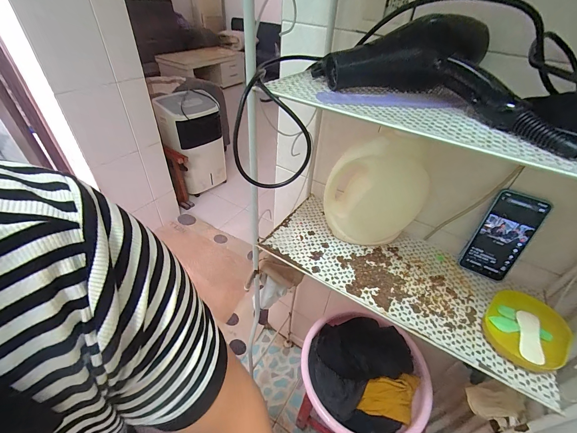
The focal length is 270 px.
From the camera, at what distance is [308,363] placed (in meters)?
0.724

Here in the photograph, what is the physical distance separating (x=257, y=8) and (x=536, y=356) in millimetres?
673

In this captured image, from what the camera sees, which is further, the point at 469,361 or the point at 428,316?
the point at 428,316

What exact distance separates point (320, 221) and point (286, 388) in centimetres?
93.5

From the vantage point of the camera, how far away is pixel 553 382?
0.393 meters

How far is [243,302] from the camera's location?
1481mm

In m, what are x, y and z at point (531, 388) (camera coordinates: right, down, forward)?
(0.354, 0.251, 0.386)

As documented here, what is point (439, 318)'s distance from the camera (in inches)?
18.24

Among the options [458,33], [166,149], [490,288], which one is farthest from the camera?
[166,149]

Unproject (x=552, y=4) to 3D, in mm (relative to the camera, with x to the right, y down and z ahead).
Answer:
(418, -336, 420)

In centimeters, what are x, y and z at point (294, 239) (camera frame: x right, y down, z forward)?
(1.3, 5.1, 58.4)

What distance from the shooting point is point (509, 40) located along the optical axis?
1.410 feet

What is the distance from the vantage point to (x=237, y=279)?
1581 mm

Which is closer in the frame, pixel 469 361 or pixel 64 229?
pixel 64 229

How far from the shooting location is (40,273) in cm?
11.6

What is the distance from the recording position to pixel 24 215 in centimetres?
11.9

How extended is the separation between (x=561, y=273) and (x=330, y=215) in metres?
0.462

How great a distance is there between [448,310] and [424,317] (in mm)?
53

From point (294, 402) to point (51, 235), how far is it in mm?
1296

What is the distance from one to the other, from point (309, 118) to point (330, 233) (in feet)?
0.844

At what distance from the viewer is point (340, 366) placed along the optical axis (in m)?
0.698

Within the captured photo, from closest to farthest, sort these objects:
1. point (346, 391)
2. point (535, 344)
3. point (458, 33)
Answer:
point (458, 33), point (535, 344), point (346, 391)

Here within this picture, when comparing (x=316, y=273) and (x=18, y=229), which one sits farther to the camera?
(x=316, y=273)
